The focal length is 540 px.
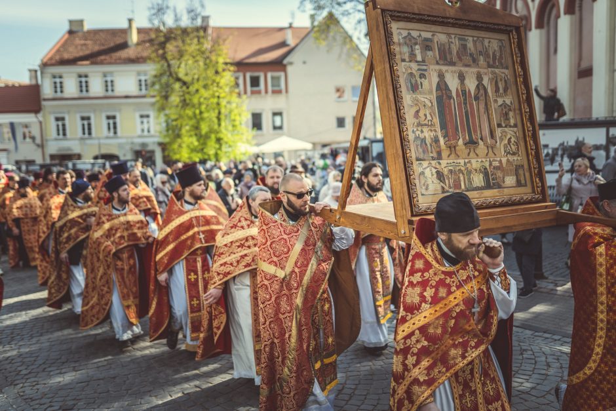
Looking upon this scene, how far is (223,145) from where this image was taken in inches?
1266

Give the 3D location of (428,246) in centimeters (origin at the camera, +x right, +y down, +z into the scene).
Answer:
(70, 24, 315)

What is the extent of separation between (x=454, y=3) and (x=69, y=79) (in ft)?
157

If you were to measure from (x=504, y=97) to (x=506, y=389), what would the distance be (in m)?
1.99

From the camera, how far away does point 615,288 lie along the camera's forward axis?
3.85 m

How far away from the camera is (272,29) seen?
5047 centimetres

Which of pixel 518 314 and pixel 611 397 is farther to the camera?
pixel 518 314

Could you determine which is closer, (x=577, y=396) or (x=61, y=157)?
(x=577, y=396)

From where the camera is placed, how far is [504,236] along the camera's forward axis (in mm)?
12539

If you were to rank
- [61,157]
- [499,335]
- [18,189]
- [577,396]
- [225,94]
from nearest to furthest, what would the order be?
[499,335] → [577,396] → [18,189] → [225,94] → [61,157]

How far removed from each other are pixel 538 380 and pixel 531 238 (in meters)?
3.62

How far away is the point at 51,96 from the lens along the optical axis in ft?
150

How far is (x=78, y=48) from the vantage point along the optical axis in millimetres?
46625

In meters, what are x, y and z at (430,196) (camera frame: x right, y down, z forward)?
(0.79, -0.06, 3.48)

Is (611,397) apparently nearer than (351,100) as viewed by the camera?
Yes

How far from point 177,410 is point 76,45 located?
1905 inches

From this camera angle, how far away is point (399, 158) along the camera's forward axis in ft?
11.1

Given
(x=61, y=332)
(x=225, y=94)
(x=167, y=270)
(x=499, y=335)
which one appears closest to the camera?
(x=499, y=335)

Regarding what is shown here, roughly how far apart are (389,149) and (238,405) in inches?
124

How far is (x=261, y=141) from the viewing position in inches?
1821

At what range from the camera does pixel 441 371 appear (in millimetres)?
3021

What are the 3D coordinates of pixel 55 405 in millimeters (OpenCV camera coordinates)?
(-2578, 2040, 5543)

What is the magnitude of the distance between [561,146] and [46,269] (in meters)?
11.8
